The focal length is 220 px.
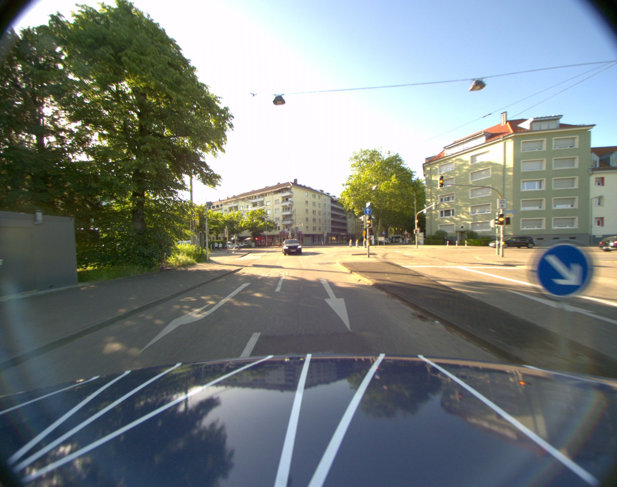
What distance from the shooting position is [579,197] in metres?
31.4

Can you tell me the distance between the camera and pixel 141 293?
7.22 metres

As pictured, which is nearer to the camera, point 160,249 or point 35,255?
point 35,255

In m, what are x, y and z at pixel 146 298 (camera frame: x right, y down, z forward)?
(-4.95, 1.60, 6.59)

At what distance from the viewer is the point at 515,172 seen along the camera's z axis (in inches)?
1275

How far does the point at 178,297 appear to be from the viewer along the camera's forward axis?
6920mm

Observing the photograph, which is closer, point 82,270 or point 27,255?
point 27,255

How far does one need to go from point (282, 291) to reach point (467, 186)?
43805 mm

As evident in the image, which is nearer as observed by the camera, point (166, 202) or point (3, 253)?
point (3, 253)

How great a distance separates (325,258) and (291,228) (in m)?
51.8

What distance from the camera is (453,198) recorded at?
4026cm

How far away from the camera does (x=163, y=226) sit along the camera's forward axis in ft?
42.8

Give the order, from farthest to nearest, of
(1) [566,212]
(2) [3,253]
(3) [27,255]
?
1. (1) [566,212]
2. (3) [27,255]
3. (2) [3,253]

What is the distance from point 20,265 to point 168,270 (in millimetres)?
5947

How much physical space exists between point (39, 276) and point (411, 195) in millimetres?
56404

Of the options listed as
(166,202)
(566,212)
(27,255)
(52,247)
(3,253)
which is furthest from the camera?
(566,212)

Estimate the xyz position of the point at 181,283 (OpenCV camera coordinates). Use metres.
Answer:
(-5.41, 1.56, 9.12)

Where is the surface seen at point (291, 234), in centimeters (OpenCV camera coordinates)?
(-484, -314, 5868)

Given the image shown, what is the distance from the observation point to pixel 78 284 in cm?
883

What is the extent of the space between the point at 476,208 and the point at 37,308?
160 feet

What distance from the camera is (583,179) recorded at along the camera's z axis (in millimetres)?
31179

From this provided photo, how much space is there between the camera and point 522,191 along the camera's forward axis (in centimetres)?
3234

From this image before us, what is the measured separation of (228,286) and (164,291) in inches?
83.7
